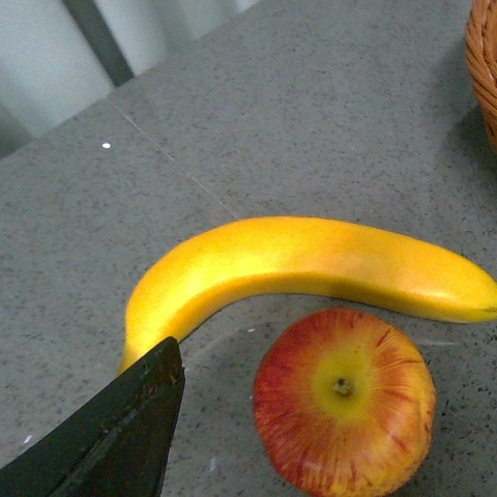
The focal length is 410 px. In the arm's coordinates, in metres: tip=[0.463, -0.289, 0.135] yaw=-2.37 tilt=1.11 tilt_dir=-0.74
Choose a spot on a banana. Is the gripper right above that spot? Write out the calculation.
Banana: at (310, 265)
Going straight down, the gripper lands at: (347, 392)
Gap right in the image ≈ -0.016 m
Gap up in the image ≈ 0.068 m
Image right, in the arm's axes = (cos(yaw), sin(yaw)) = (cos(-2.37), sin(-2.37)) = (-0.717, -0.697)
Image up, in the arm's axes = (-sin(yaw), cos(yaw)) = (0.697, -0.717)
Move = gap right * image right + gap up * image up = -0.016 * (-0.717, -0.697) + 0.068 * (0.697, -0.717) = (0.059, -0.038) m
New position = tip + move = (0.463, -0.289) + (0.059, -0.038) = (0.522, -0.327) m
Distance to move = sqrt(0.059^2 + (-0.038)^2) = 0.070 m
Lined up (within 0.02 m)? 0.070 >= 0.02, so no
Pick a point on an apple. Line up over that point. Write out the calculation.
Apple: at (345, 401)
Going straight down, the gripper lands at: (347, 392)
Gap right in the image ≈ -0.001 m
Gap up in the image ≈ -0.003 m
Image right, in the arm's axes = (cos(yaw), sin(yaw)) = (cos(-2.37), sin(-2.37)) = (-0.717, -0.697)
Image up, in the arm's axes = (-sin(yaw), cos(yaw)) = (0.697, -0.717)
Move = gap right * image right + gap up * image up = -0.001 * (-0.717, -0.697) + (-0.003) * (0.697, -0.717) = (-0.001, 0.003) m
New position = tip + move = (0.463, -0.289) + (-0.001, 0.003) = (0.462, -0.286) m
Distance to move = sqrt((-0.001)^2 + 0.003^2) = 0.003 m
Lined up before the move (within 0.02 m)? 0.003 < 0.02, so yes
